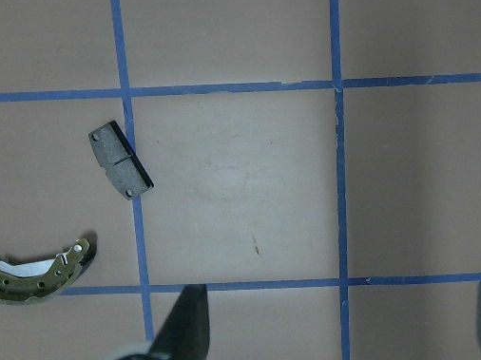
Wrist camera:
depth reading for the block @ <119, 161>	50.2 cm
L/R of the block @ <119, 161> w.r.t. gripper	left
